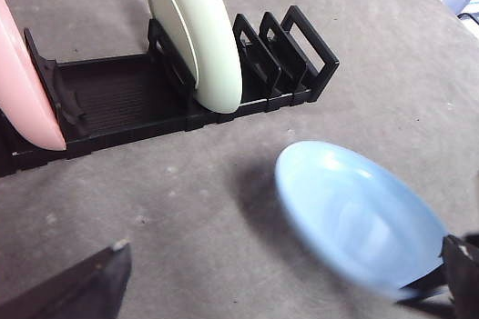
Check: the black rack at 113,101 lies to the left of the end effector? (Y/N) Y
L/R offset to the blue plate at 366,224 from the tips, in cm? Tell me briefly. About 8.8 centimetres to the right.
What's the remaining forward stroke to the black rack at 113,101, in cm? Tell me briefly. About 36.0 centimetres.
From this vantage point, how far off is the blue plate, in cm? Tell me briefly. Close to 46.6 centimetres.
